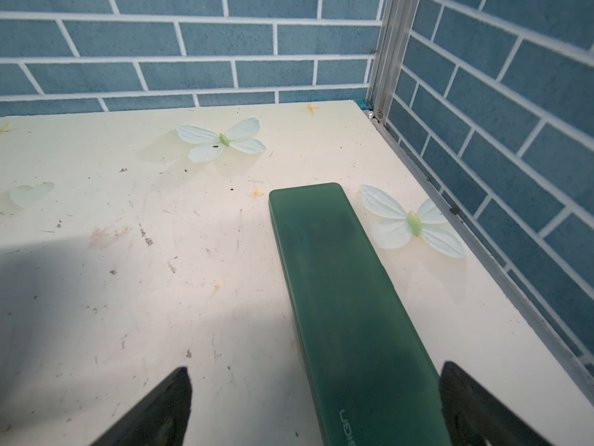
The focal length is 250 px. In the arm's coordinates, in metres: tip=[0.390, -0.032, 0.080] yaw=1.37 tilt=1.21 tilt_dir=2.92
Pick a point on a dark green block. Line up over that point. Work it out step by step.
Dark green block: at (338, 289)
Going straight down, the gripper lands at: (301, 411)
Error right in the image: about 0.025 m
Error up in the image: about 0.064 m
Image right, in the arm's axes = (cos(yaw), sin(yaw)) = (cos(1.37), sin(1.37)) = (0.199, 0.980)
Image up, in the arm's axes = (-sin(yaw), cos(yaw)) = (-0.980, 0.199)
Move = error right * image right + error up * image up = 0.025 * (0.199, 0.980) + 0.064 * (-0.980, 0.199) = (-0.058, 0.037) m
Goal = tip + move = (0.390, -0.032) + (-0.058, 0.037) = (0.332, 0.005) m
Distance to move = sqrt((-0.058)^2 + 0.037^2) = 0.069 m
Already lined up (within 0.02 m)? 0.069 >= 0.02, so no
